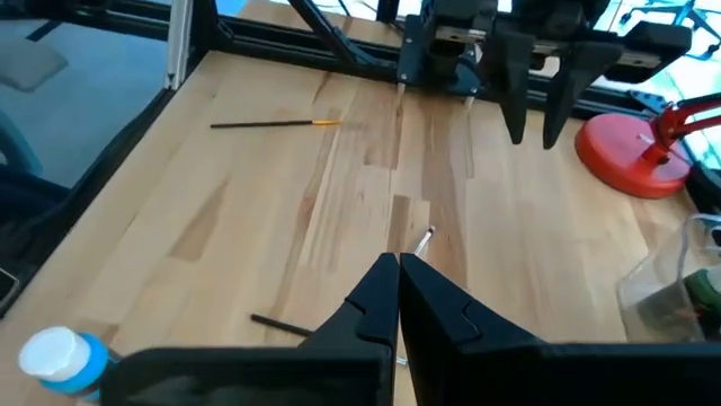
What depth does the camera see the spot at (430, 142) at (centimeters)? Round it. 50
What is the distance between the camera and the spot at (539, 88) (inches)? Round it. 23
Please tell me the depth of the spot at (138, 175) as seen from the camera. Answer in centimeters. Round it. 41
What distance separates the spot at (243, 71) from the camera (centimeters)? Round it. 55
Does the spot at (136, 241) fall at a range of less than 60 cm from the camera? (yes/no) Yes
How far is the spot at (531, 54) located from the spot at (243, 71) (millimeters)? 425
